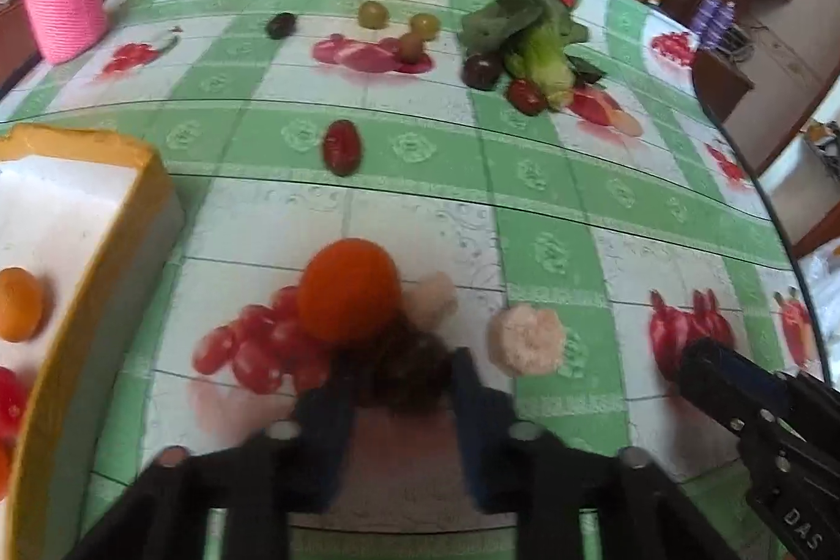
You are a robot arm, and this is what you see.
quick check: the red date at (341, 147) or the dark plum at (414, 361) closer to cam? The dark plum
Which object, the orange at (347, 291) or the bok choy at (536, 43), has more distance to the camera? The bok choy
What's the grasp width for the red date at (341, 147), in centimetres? About 1.9cm
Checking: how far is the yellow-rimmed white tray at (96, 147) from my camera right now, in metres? About 0.111m
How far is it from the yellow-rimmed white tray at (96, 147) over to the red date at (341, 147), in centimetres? About 11.1cm
